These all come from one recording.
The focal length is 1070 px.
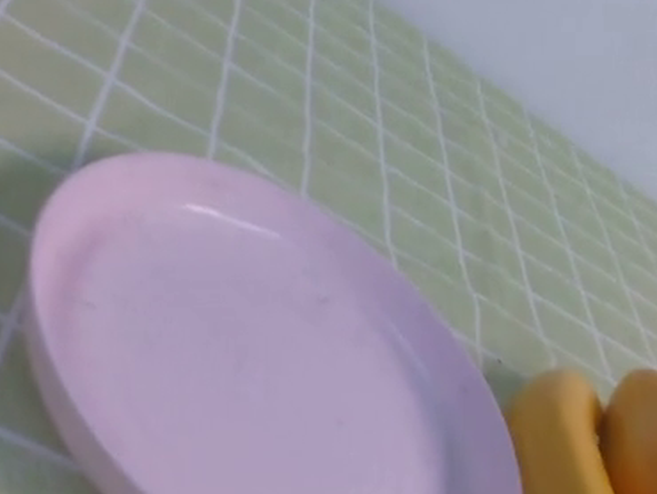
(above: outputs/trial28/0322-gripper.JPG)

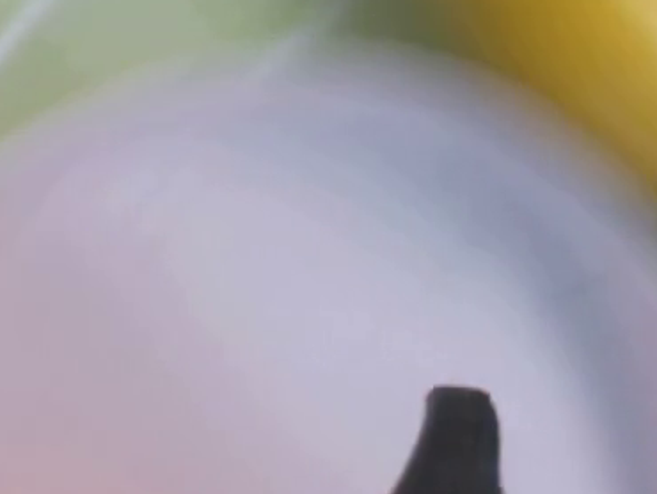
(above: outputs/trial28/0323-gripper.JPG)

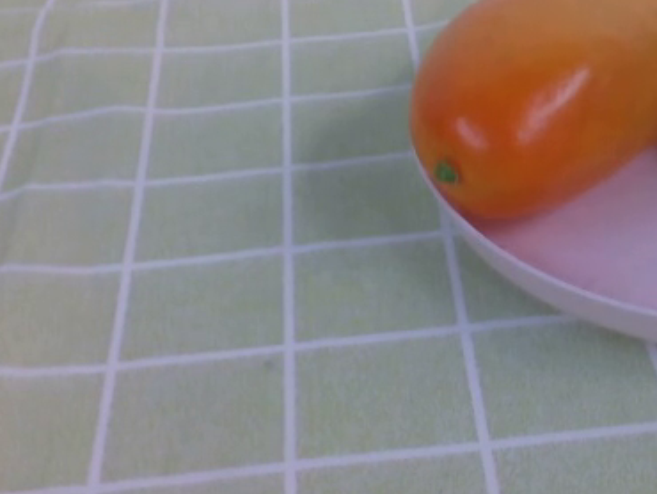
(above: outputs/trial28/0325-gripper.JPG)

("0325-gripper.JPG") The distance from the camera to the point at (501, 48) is 29 centimetres.
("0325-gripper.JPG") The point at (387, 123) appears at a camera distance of 37 centimetres.
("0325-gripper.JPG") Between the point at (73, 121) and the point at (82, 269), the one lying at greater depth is the point at (73, 121).
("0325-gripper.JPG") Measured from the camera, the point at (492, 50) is 29 centimetres away.
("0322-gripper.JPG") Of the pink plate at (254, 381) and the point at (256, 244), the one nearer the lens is the pink plate at (254, 381).
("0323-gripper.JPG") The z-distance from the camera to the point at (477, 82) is 20 centimetres.
